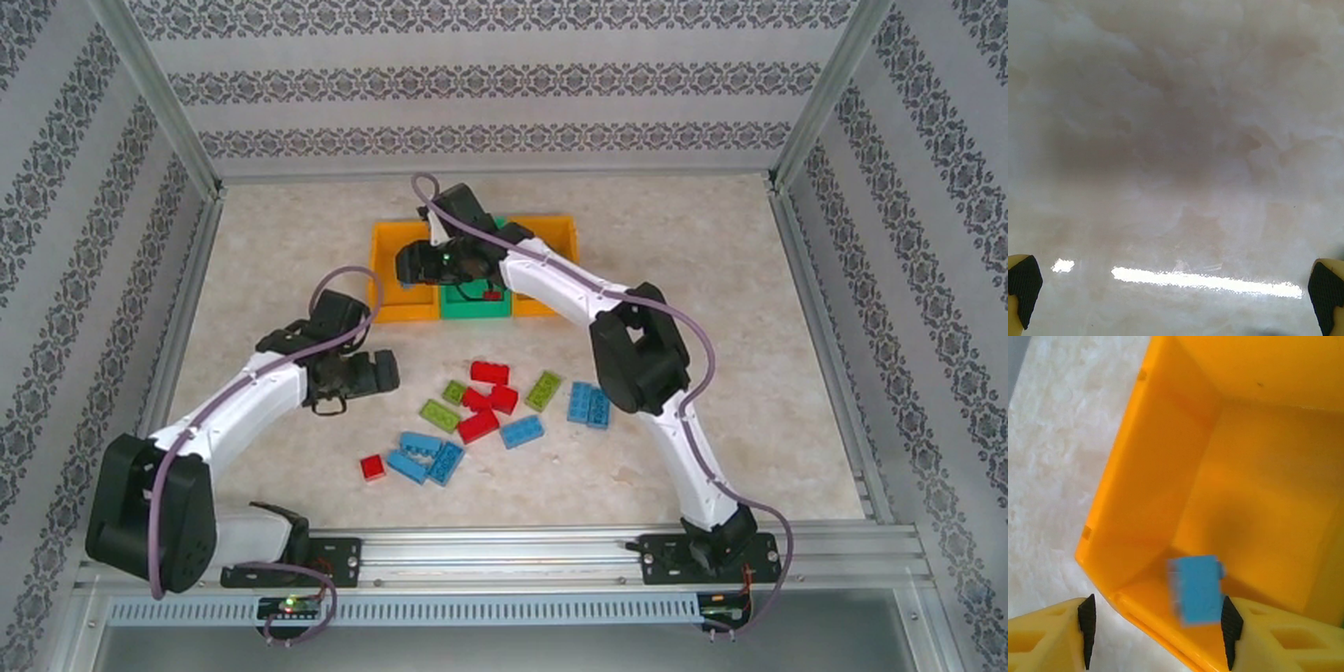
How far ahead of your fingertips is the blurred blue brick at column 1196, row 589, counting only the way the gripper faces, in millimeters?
35
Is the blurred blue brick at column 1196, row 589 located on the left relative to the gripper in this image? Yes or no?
No
